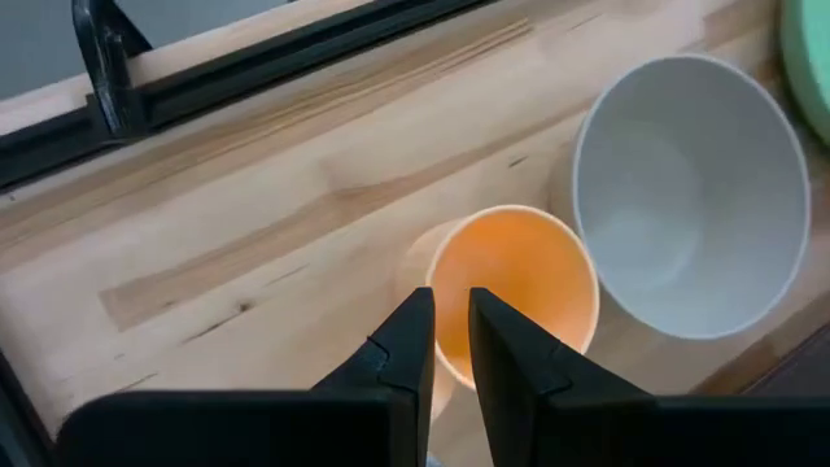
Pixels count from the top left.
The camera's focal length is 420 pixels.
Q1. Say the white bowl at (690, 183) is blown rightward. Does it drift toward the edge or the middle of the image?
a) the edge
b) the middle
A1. a

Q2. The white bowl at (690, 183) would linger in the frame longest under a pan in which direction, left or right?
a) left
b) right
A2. b

